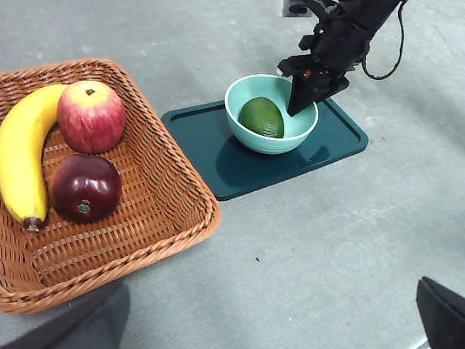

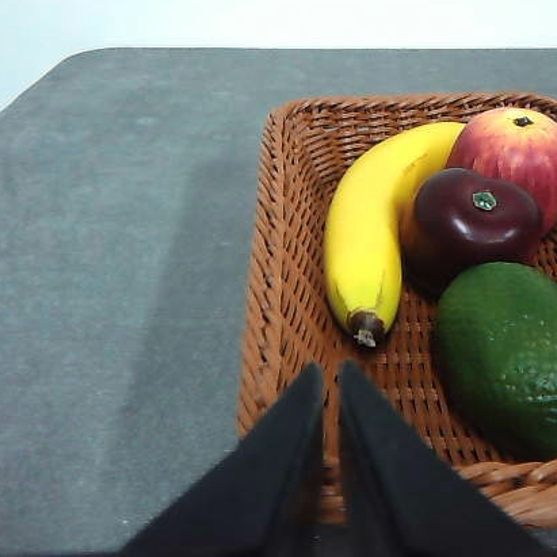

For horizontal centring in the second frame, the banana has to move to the left.
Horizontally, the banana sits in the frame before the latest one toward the left.
